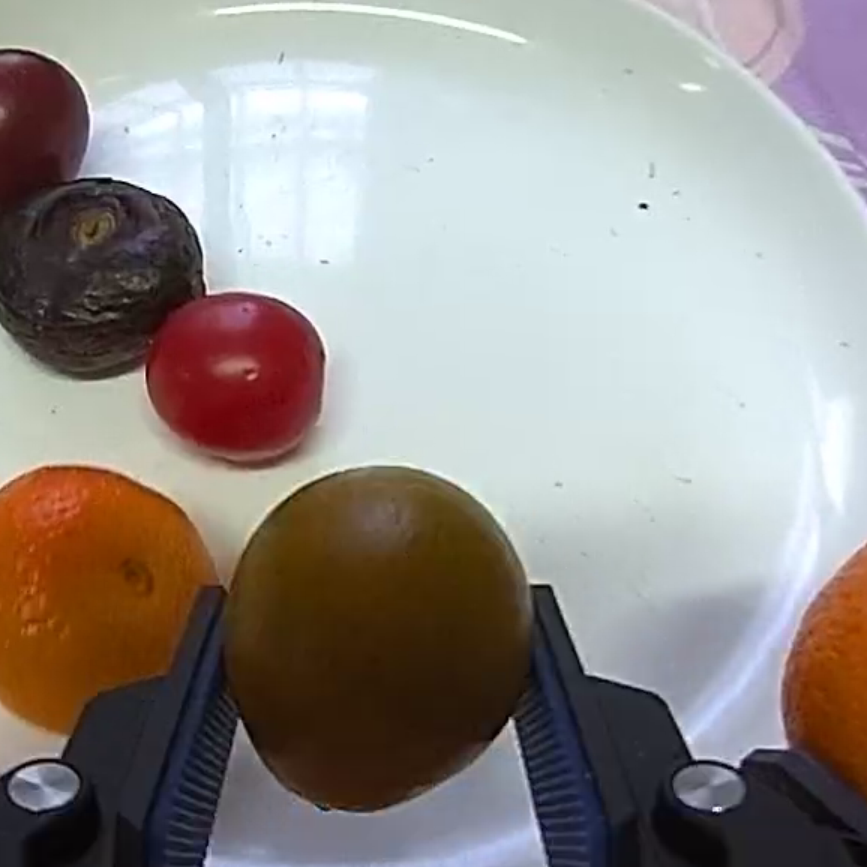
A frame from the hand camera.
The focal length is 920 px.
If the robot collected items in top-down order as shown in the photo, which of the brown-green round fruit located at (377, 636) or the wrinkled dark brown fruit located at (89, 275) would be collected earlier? The wrinkled dark brown fruit
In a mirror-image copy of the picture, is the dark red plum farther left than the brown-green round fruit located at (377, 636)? No
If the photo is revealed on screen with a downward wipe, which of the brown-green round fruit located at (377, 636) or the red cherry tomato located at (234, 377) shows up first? The red cherry tomato
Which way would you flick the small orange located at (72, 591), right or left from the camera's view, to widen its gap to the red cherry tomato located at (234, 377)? Left
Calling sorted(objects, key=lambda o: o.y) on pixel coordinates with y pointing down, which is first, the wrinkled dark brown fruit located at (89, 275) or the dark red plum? The dark red plum
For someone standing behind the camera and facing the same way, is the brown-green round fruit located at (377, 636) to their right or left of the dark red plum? Right
